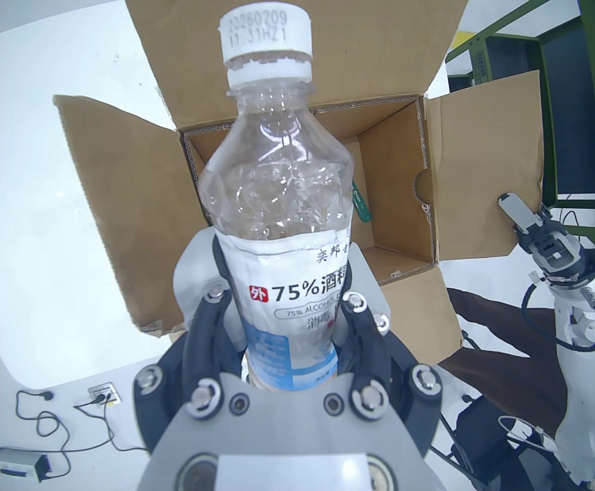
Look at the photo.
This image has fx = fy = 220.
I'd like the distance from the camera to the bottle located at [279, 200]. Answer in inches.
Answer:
3.0 inches
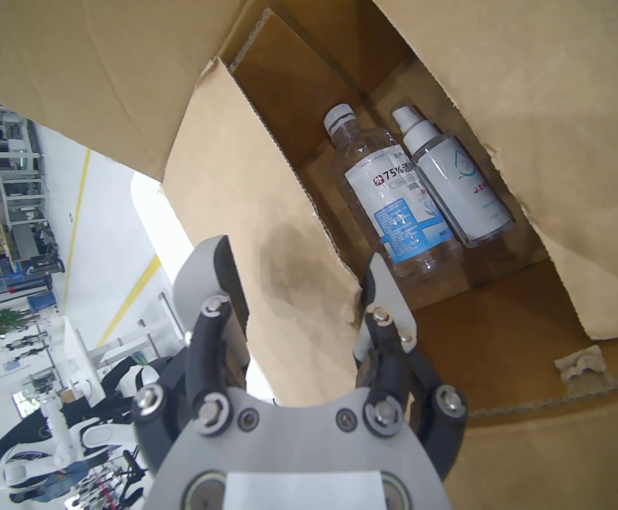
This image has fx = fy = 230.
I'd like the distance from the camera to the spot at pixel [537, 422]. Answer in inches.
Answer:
3.2 inches
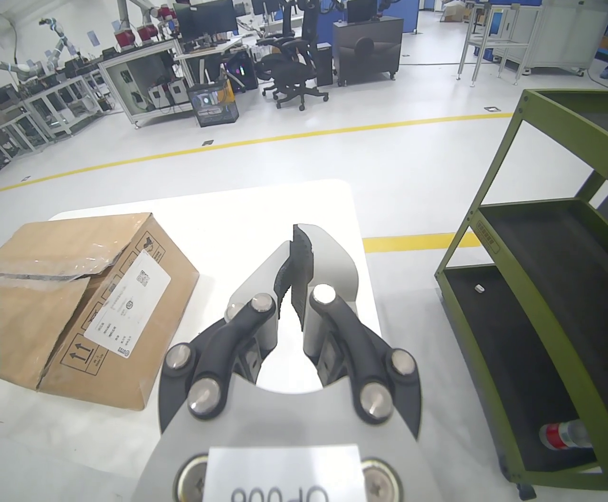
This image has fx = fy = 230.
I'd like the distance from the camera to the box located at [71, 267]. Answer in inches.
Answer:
11.1 inches
